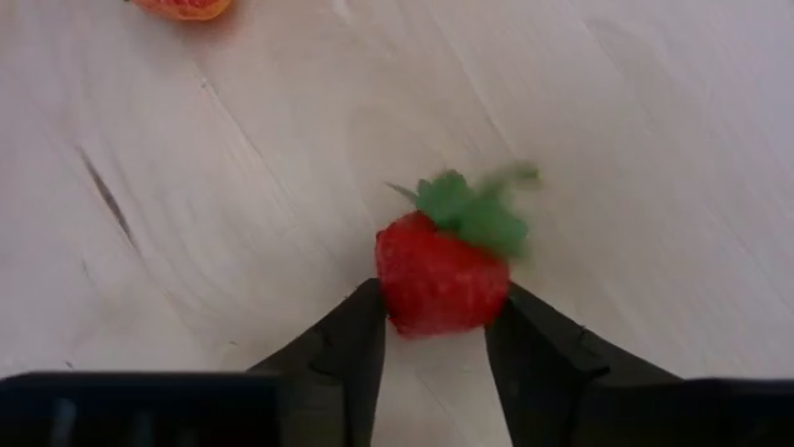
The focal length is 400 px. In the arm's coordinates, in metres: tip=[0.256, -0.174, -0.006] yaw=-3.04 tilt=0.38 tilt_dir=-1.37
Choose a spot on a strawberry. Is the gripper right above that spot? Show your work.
Strawberry: at (443, 270)
Spot straight below the gripper: (437, 298)
Error right in the picture ≈ 0.001 m
Error up in the picture ≈ 0.010 m
Picture right, in the arm's axes = (cos(yaw), sin(yaw)) = (cos(-3.04), sin(-3.04)) = (-0.995, -0.101)
Picture up, in the arm's axes = (-sin(yaw), cos(yaw)) = (0.101, -0.995)
Move = error right * picture right + error up * picture up = 0.001 * (-0.995, -0.101) + 0.010 * (0.101, -0.995) = (0.000, -0.010) m
New position = tip + move = (0.256, -0.174) + (0.000, -0.010) = (0.256, -0.184) m
Distance to move = sqrt(0.000^2 + (-0.010)^2) = 0.010 m
Lined up (within 0.02 m)? 0.010 < 0.02, so yes
